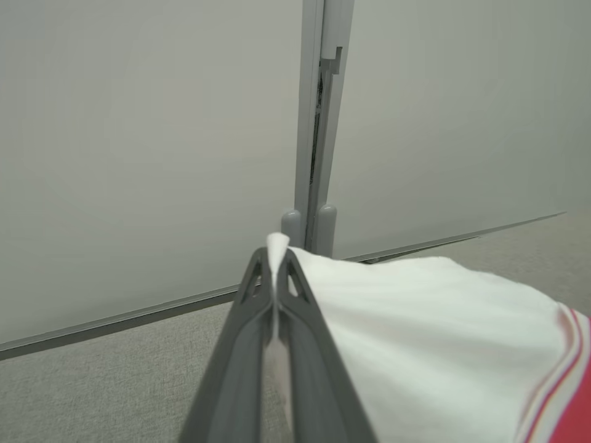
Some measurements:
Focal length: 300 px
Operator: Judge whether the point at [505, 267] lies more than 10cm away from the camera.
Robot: Yes.
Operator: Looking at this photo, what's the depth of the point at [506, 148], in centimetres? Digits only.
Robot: 67.7
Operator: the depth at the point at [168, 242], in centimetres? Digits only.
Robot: 49.9
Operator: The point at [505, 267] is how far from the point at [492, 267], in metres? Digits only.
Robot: 0.013
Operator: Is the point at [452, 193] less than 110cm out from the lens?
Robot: Yes.
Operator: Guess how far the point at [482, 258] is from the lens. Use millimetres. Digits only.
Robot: 315
